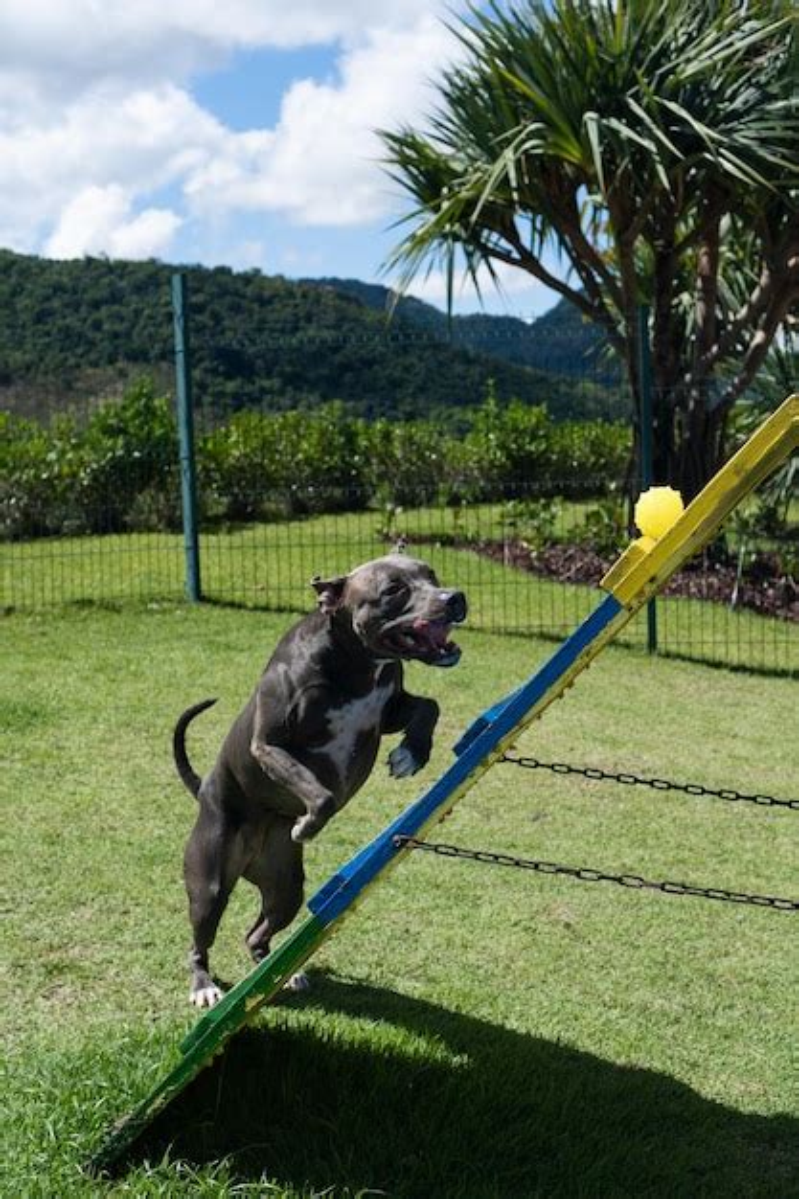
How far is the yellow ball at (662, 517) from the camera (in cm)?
323.8
